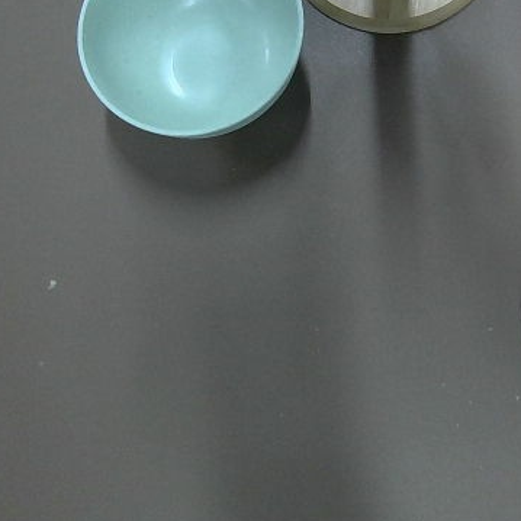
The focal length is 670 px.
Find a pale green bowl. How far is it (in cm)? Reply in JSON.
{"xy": [190, 23], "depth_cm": 44.2}
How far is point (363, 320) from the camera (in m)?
0.41
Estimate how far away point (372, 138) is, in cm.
43.5
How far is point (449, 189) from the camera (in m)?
0.43
